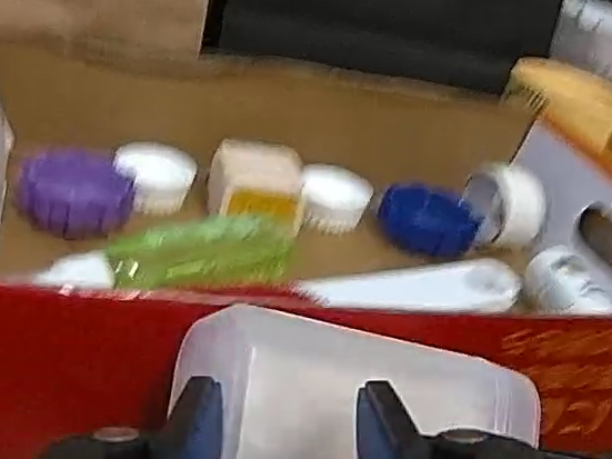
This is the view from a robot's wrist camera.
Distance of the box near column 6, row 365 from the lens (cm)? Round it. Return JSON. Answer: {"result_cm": 21}
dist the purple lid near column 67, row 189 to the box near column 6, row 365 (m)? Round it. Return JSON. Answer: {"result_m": 0.16}
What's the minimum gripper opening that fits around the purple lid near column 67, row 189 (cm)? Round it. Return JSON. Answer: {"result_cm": 5}
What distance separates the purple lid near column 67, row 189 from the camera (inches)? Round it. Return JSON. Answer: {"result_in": 14}
